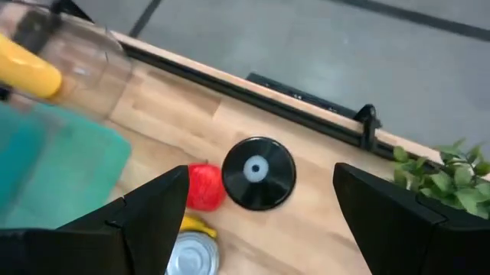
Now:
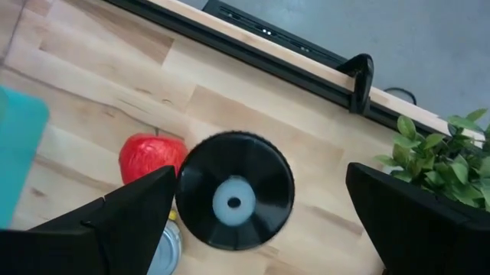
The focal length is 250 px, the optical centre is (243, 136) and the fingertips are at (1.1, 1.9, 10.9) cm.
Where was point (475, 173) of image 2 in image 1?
[453, 182]
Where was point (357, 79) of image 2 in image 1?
[365, 123]
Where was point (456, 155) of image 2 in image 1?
[439, 171]
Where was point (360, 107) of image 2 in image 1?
[368, 145]
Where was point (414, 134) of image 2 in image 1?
[407, 159]
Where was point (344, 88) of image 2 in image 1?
[354, 131]
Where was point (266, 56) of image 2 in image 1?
[290, 109]
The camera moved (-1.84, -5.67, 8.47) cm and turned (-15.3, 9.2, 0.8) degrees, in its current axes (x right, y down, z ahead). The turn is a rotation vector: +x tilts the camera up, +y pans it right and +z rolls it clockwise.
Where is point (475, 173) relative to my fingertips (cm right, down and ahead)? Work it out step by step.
Same point in image 1: (453, 182)
Lens distortion: small
Without the rotation = (453, 182) rotated by (15.3, -9.2, -0.8) degrees = (391, 111)
Shift in x = 391 - 475 = -84 px
Pixels from centre = 391 - 243 = 148 px
Depth = (focal length * move right - pixels from centre * move ahead) / shift = (250 * (-1.84) - 148 * 8.47) / (-84) = (-460 - 1253.56) / (-84) = -1713.56 / (-84) = 20.4 cm
Right of the camera ≈ 19.3 cm
Down from the camera ≈ 3.1 cm
Offset = (right, down, depth) - fingertips = (19.3, 3.1, 20.4) - (1.1, 1.9, 10.9) = (18.2, 1.2, 9.5) cm
Is that point where the fingertips would close? no
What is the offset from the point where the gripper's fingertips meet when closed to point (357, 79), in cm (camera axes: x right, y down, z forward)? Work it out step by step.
Same point in image 1: (365, 123)
Lens distortion: small
Without the rotation = (365, 123) rotated by (15.3, -9.2, -0.8) degrees = (322, 55)
Shift in x = 322 - 357 = -35 px
Pixels from centre = 322 - 243 = 79 px
Depth = (focal length * move right - pixels from centre * move ahead) / shift = (250 * (-1.84) - 79 * 8.47) / (-35) = (-460 - 669.13) / (-35) = -1129.13 / (-35) = 32.3 cm
Right of the camera ≈ 14.9 cm
Down from the camera ≈ -7.5 cm
Offset = (right, down, depth) - fingertips = (14.9, -7.5, 32.3) - (1.1, 1.9, 10.9) = (13.8, -9.4, 21.4) cm
Is that point where the fingertips would close? no
